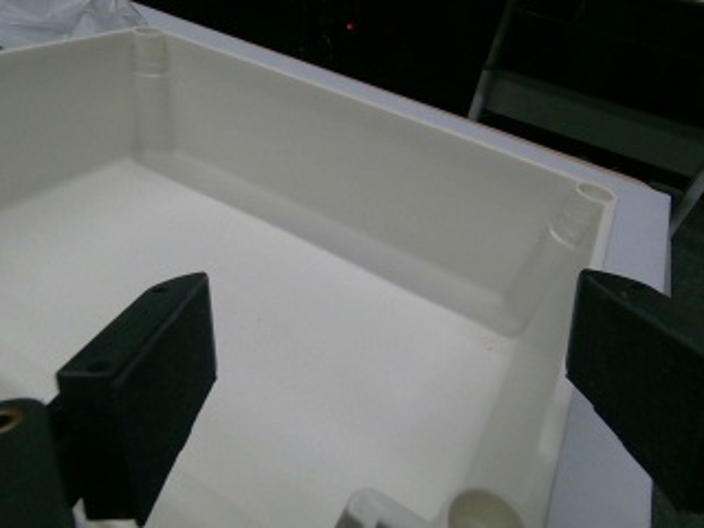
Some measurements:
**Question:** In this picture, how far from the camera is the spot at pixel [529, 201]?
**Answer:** Its depth is about 236 millimetres.

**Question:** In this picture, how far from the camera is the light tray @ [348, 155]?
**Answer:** Its depth is about 276 millimetres.

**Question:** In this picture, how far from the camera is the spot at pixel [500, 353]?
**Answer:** Its depth is about 239 millimetres.

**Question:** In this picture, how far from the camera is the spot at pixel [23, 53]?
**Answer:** Its depth is about 241 millimetres.

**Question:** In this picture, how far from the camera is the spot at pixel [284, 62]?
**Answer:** Its depth is about 525 millimetres.

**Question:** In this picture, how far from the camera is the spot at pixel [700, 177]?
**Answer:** Its depth is about 1557 millimetres.

